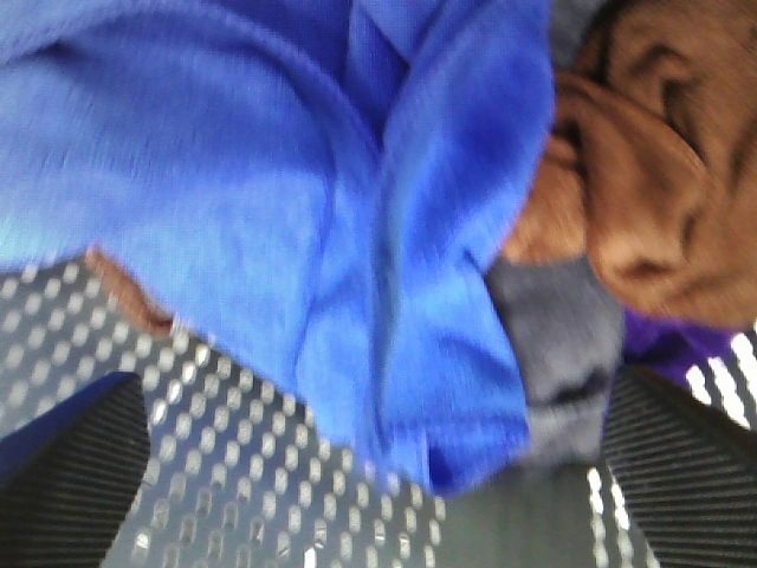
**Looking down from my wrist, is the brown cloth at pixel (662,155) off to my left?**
no

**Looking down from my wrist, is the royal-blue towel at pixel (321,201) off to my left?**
yes

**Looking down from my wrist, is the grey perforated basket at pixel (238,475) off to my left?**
yes

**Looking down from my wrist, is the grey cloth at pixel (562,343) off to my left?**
no

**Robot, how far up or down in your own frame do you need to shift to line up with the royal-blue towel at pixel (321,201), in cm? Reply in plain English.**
Target offset 2.5 cm up.

